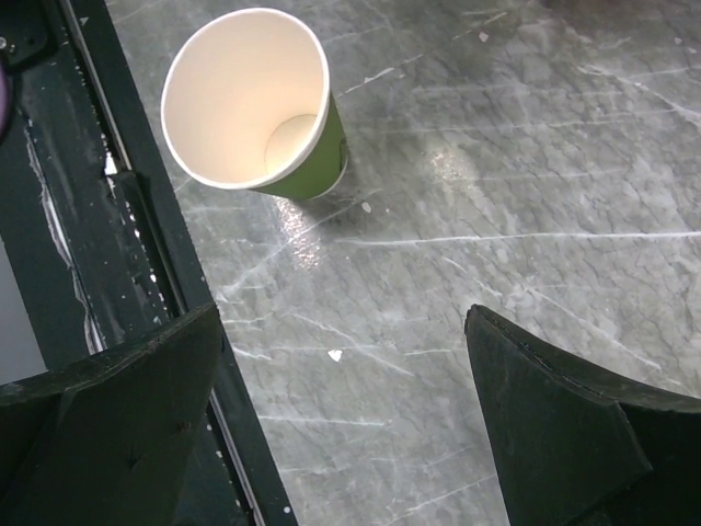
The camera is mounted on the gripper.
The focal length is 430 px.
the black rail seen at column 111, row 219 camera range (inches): 13
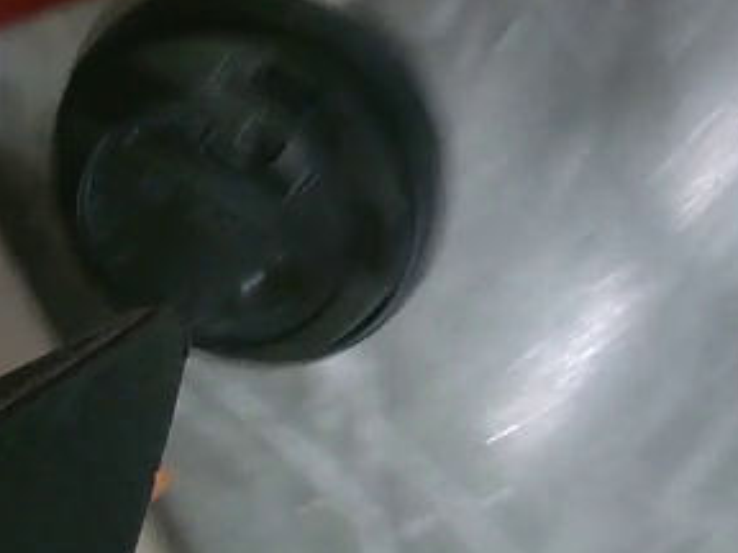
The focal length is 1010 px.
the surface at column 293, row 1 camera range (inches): 9
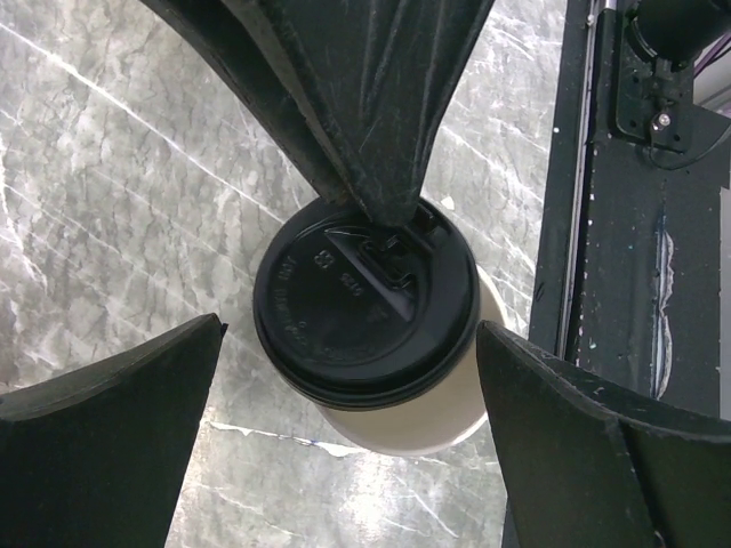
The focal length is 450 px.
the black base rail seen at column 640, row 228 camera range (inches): 13
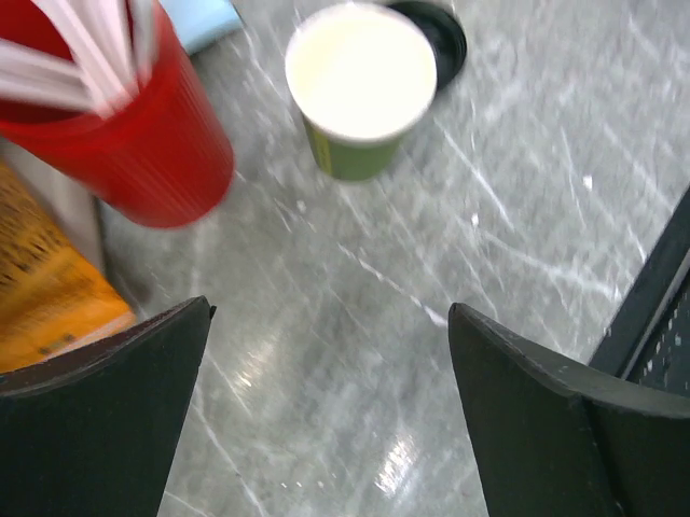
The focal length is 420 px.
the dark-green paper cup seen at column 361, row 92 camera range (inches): 10
